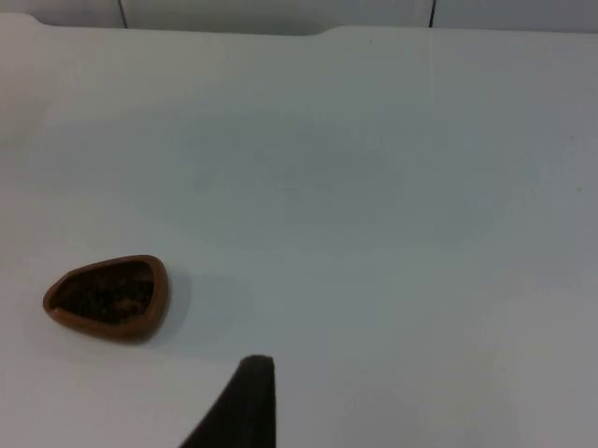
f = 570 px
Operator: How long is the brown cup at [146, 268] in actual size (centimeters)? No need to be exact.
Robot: 10
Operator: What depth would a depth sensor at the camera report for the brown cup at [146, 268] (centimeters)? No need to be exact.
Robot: 46
